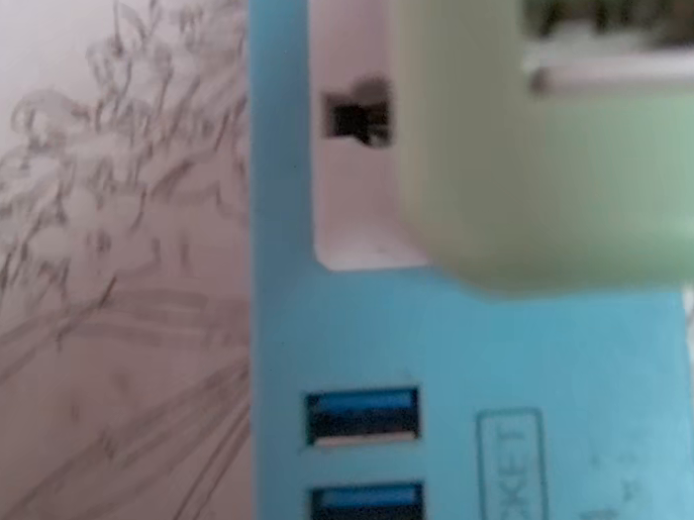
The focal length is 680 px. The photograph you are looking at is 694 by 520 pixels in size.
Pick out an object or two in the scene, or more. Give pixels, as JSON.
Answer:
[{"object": "sky-blue plastic power strip", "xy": [468, 352]}]

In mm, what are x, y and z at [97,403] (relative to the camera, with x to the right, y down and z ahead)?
(-38, 21, 123)

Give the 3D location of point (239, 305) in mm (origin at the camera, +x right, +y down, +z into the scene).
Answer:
(-16, 6, 116)

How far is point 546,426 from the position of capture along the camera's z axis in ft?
0.23

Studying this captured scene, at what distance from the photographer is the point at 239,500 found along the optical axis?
115 millimetres

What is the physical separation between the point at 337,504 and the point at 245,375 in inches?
1.71

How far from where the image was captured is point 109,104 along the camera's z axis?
124 mm

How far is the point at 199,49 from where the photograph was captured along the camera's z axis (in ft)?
0.39

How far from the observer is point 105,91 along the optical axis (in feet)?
0.41

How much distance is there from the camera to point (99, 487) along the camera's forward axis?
0.402ft

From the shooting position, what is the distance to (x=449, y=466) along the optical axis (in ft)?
0.23

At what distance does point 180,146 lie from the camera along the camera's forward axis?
12.0cm

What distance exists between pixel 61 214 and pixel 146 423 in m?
0.04

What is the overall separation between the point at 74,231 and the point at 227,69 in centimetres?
3.6

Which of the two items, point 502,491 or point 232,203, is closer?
point 502,491
